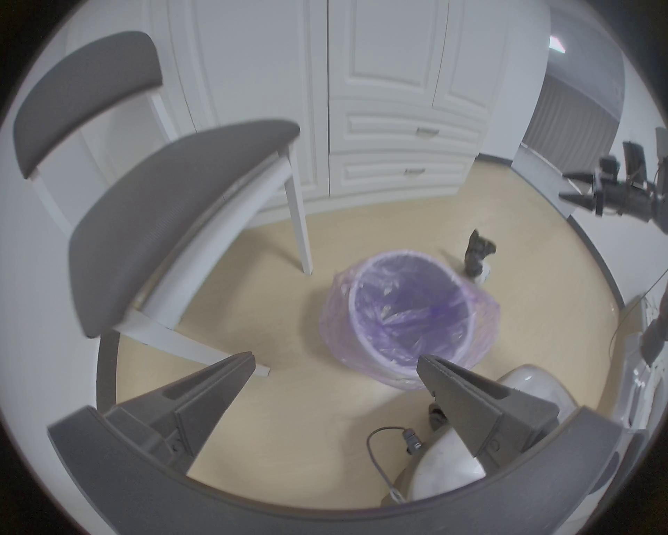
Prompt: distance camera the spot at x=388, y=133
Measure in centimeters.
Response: It's 54.3 cm away.

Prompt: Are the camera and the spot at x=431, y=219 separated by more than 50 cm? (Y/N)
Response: Y

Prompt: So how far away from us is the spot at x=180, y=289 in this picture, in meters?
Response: Around 0.146 m.

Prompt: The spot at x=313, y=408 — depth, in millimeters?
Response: Approximately 372 mm.

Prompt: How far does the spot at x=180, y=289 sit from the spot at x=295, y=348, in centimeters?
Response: About 37.3 cm apart.

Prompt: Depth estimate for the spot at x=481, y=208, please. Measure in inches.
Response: Roughly 34.0 in.

